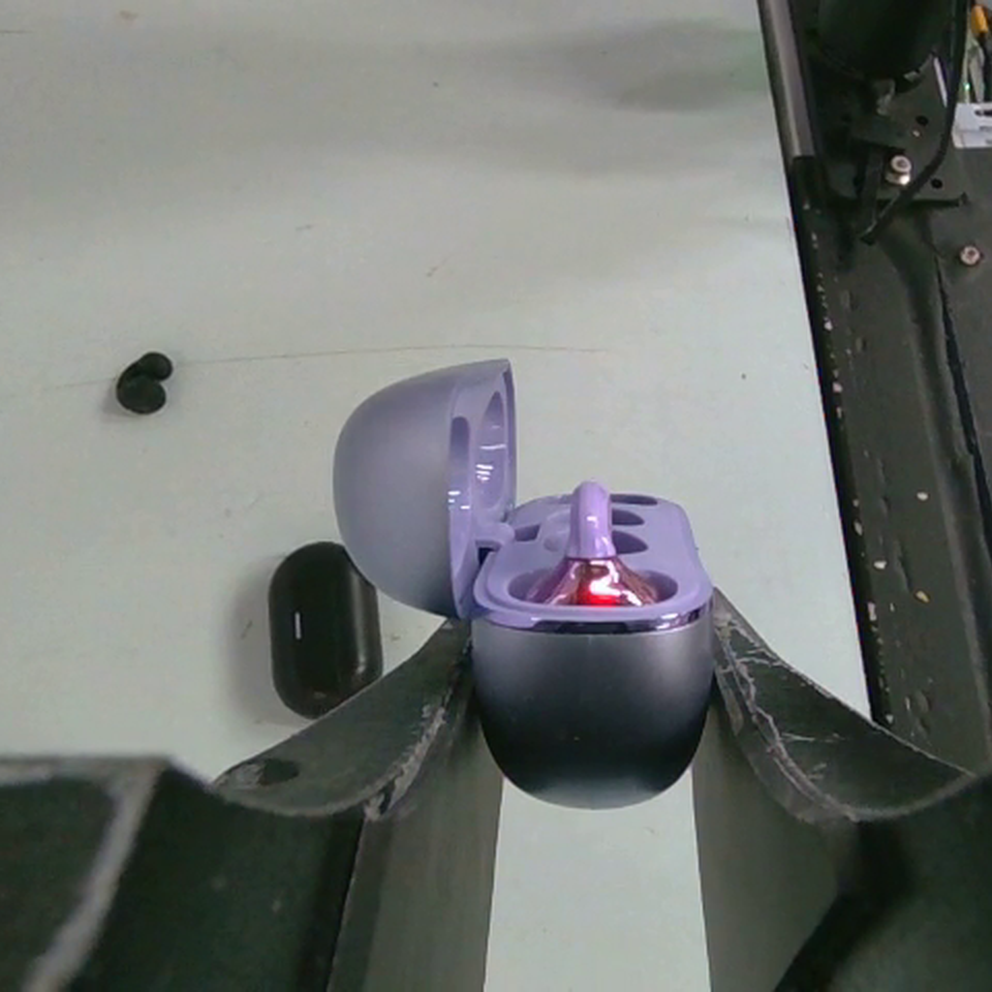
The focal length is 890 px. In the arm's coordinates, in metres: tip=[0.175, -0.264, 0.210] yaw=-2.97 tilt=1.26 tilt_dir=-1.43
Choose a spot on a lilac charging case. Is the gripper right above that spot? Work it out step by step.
Lilac charging case: pixel (592, 724)
Where the gripper would land: (604, 610)
Offset right in the image ~ -0.004 m
Offset up in the image ~ -0.026 m
Image right, in the arm's axes = (cos(yaw), sin(yaw)) = (cos(-2.97), sin(-2.97)) = (-0.985, -0.171)
Image up, in the arm's axes = (-sin(yaw), cos(yaw)) = (0.171, -0.985)
Move = offset right * image right + offset up * image up = -0.004 * (-0.985, -0.171) + (-0.026) * (0.171, -0.985) = (-0.001, 0.026) m
New position = tip + move = (0.175, -0.264) + (-0.001, 0.026) = (0.174, -0.238) m
Length of the move = sqrt((-0.001)**2 + 0.026**2) = 0.026 m
Lined up (within 0.02 m)? 0.026 >= 0.02, so no
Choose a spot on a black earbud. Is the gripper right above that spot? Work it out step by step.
Black earbud: pixel (143, 383)
Where the gripper would land: (604, 610)
Offset right in the image ~ -0.178 m
Offset up in the image ~ 0.143 m
Image right, in the arm's axes = (cos(yaw), sin(yaw)) = (cos(-2.97), sin(-2.97)) = (-0.985, -0.171)
Image up, in the arm's axes = (-sin(yaw), cos(yaw)) = (0.171, -0.985)
Move = offset right * image right + offset up * image up = -0.178 * (-0.985, -0.171) + 0.143 * (0.171, -0.985) = (0.200, -0.110) m
New position = tip + move = (0.175, -0.264) + (0.200, -0.110) = (0.375, -0.374) m
Length of the move = sqrt(0.200**2 + (-0.110)**2) = 0.228 m
Lined up (within 0.02 m)? 0.228 >= 0.02, so no
